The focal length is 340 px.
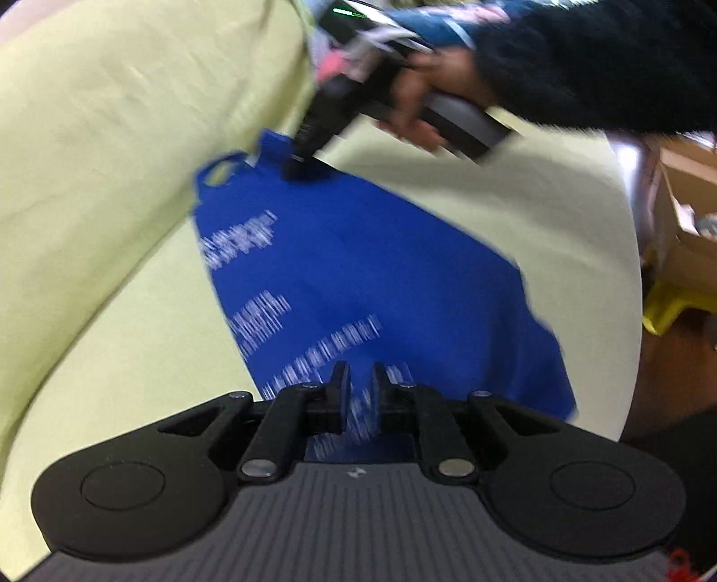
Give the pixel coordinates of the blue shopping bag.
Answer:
[381,278]

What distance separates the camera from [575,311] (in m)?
0.204

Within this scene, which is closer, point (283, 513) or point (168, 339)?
point (283, 513)

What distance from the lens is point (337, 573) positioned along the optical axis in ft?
0.118

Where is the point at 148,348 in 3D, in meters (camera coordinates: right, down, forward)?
(-0.203, 0.053, 0.273)

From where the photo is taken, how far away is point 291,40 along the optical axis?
17.57 inches

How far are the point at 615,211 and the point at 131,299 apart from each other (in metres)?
0.546

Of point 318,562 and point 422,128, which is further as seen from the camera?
point 422,128

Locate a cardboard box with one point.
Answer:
(690,202)

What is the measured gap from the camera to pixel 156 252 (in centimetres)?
38.9

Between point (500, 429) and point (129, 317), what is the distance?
1.233 ft

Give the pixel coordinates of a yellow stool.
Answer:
(672, 305)

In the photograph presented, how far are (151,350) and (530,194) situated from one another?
399mm

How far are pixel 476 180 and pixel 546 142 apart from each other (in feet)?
0.505

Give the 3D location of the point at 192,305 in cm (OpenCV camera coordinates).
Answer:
(-16.4, 1.1, 30.0)

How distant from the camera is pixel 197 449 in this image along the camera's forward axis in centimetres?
6.3

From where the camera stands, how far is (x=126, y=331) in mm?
296

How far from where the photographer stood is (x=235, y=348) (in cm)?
25.1

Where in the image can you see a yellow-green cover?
(112,134)

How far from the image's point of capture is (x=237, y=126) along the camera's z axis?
0.435 metres

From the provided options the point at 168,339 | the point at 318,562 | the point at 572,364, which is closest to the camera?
the point at 318,562
